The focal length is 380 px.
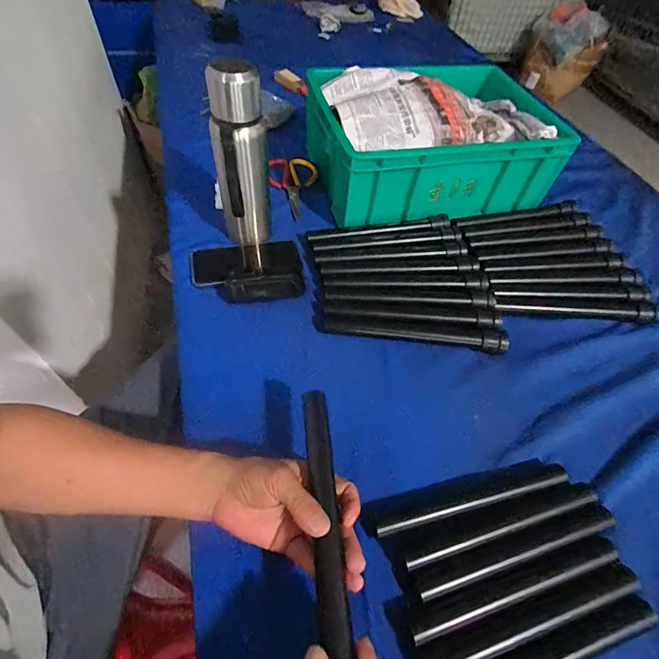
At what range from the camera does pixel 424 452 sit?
43.4 cm

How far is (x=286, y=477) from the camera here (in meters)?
0.33

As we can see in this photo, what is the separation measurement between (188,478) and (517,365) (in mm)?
424

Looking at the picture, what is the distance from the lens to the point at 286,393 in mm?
463

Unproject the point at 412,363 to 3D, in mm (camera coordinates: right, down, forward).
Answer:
(109, 44, 499)

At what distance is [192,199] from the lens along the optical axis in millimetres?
659

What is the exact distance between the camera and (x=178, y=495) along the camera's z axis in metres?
0.35

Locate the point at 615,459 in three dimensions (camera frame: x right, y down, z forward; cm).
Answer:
(33.4, 15.2, 44.2)

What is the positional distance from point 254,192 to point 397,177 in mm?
218

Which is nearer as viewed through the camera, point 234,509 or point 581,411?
point 234,509

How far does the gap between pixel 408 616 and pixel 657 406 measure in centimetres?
40.9

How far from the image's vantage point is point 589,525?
0.38 metres

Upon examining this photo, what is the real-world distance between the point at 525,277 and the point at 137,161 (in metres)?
1.53

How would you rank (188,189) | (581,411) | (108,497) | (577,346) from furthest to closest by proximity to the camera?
(188,189) > (577,346) > (581,411) > (108,497)

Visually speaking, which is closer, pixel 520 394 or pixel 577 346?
pixel 520 394

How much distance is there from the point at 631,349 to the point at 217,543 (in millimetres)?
587

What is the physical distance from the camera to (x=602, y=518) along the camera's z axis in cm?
38.6

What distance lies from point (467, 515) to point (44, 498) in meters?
0.40

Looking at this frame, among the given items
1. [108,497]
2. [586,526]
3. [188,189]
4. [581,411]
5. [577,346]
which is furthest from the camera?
[188,189]

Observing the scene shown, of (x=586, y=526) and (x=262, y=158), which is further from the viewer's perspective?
(x=262, y=158)

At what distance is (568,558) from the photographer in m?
0.36

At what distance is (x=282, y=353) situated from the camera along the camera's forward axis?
498 millimetres

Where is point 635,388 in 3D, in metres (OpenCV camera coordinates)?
(0.403, 0.077, 0.498)
